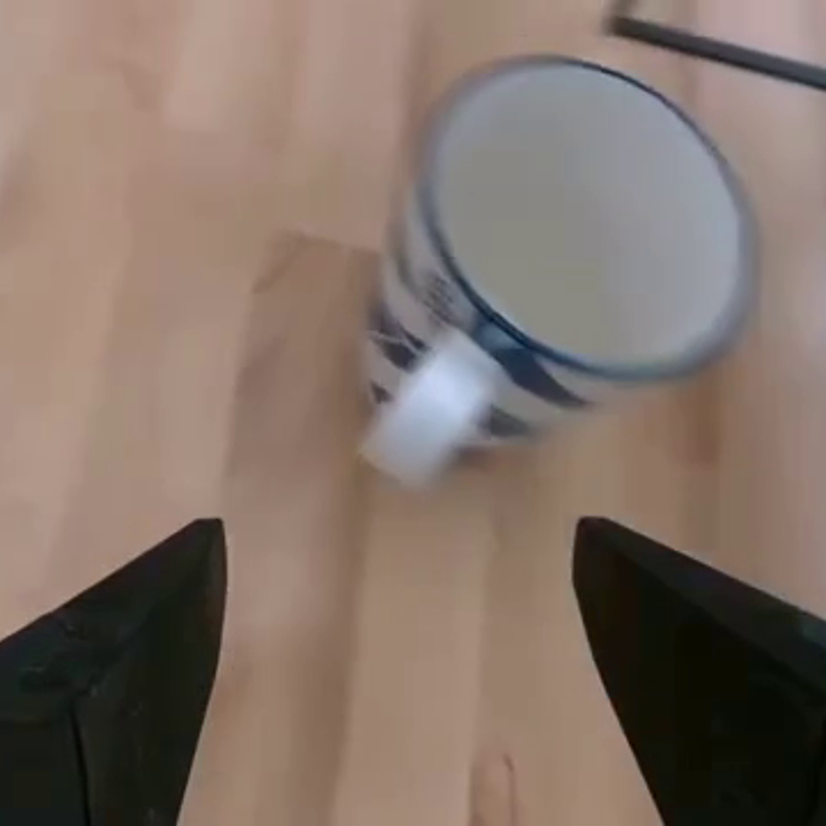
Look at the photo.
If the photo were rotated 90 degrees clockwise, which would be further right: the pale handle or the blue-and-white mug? the blue-and-white mug
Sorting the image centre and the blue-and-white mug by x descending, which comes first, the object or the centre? the object
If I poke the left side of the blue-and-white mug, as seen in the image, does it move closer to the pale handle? no
